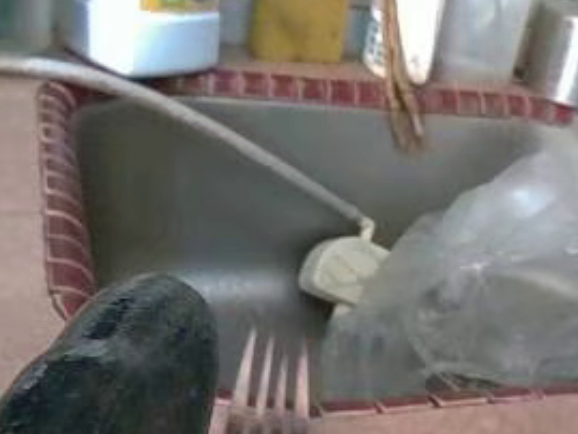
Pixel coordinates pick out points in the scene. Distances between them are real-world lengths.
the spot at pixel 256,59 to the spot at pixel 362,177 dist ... 10.4 centimetres.
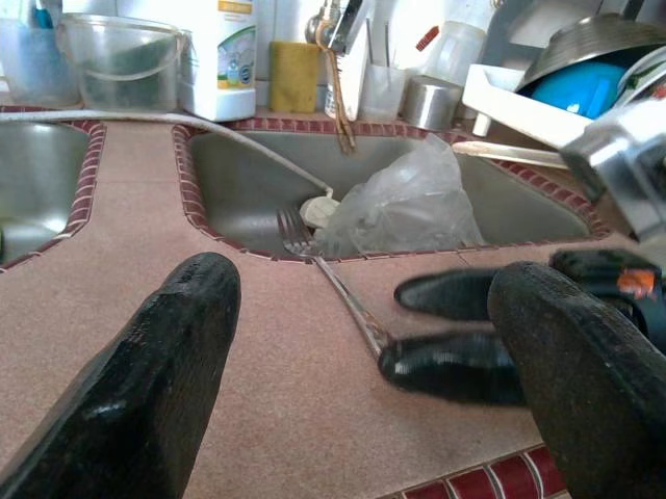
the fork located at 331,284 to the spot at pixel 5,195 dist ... 42.0 centimetres.
